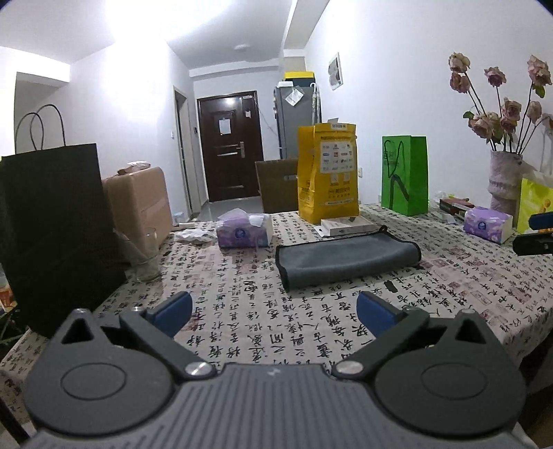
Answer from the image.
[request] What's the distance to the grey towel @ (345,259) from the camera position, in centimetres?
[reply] 50.6 centimetres
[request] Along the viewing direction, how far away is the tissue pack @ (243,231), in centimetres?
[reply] 65.1 centimetres
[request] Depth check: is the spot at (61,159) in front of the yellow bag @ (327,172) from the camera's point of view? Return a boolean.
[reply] True
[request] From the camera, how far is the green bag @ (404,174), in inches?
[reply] 30.6 inches
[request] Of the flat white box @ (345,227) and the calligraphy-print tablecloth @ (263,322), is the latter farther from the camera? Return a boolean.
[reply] False
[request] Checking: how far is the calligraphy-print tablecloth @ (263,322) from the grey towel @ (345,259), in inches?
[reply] 8.7 inches
